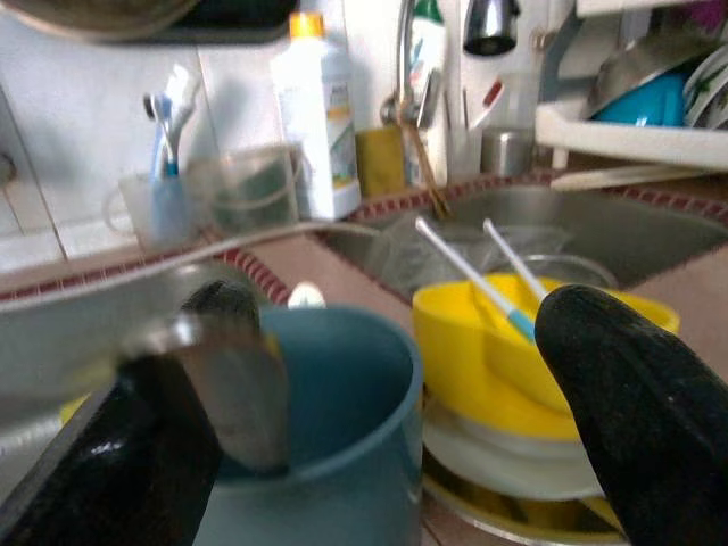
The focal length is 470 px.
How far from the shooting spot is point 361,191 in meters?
0.66

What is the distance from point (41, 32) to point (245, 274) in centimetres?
31.1

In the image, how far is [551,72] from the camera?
728 millimetres

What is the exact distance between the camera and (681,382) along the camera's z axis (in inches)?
2.47

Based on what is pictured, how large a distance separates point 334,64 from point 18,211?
1.243ft

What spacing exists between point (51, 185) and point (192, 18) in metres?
0.24

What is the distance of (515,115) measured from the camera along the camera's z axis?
71.6 centimetres

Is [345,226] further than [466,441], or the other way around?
[345,226]

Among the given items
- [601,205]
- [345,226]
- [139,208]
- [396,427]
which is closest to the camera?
[396,427]

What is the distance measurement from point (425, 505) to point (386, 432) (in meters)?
0.11

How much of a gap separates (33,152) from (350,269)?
1.175 ft

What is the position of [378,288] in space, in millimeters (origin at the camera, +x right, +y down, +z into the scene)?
(11, 15, 395)

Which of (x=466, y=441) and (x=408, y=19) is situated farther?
(x=408, y=19)

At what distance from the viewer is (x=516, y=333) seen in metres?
0.23

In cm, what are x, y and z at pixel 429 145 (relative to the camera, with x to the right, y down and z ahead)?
(9.2, -18.1, 65.5)

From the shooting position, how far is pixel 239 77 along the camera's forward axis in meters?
0.56

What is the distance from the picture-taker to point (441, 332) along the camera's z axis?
0.19 meters

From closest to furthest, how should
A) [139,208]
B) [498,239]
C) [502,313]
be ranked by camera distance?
1. [502,313]
2. [498,239]
3. [139,208]

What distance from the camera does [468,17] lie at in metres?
0.44

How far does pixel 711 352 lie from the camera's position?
0.28 meters

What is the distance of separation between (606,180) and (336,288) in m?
0.45

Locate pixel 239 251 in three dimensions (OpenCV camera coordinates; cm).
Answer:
(-13.8, -2.1, 50.1)

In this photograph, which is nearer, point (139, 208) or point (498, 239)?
point (498, 239)
